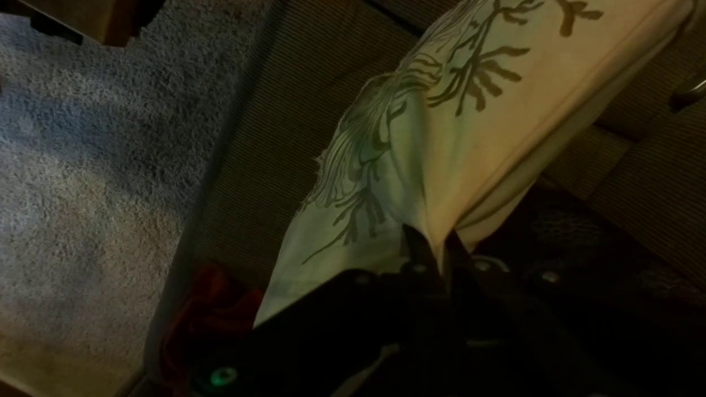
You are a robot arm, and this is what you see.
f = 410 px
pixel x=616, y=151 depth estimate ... 0.599 m.
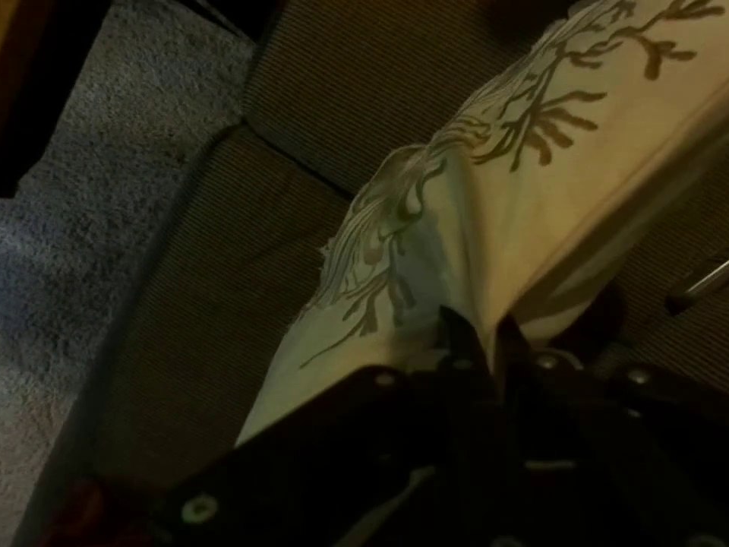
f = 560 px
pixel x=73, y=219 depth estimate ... 1.188 m.
